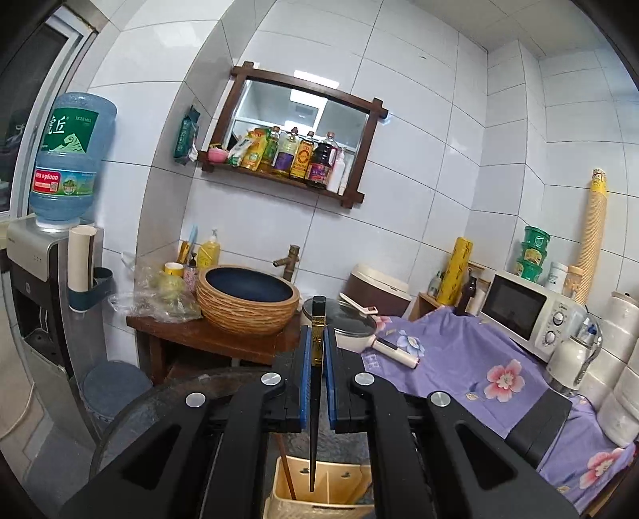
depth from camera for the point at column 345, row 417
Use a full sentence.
Looking through the camera, the point at column 345, row 417 is about 66 mm away.
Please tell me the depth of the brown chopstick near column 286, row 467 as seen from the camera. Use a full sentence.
In camera coordinates, the brown chopstick near column 286, row 467 has a depth of 238 mm.
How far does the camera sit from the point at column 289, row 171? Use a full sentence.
The z-distance from the camera to the point at column 289, row 171 is 962 mm.
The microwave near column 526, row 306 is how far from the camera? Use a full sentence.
The distance between the lens and the microwave near column 526, row 306 is 704 mm.
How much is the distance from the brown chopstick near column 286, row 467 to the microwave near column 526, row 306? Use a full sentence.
The segment joining the brown chopstick near column 286, row 467 and the microwave near column 526, row 306 has a length of 989 mm.
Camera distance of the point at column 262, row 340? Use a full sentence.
From the viewpoint of this photo, the point at column 262, row 340 is 787 mm away.
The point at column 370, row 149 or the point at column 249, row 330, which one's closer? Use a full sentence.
Of the point at column 249, row 330 and the point at column 370, row 149, nearest the camera position is the point at column 249, row 330.
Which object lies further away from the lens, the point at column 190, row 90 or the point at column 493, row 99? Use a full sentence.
Of the point at column 190, row 90 and the point at column 493, row 99, the one with the larger depth is the point at column 493, row 99.
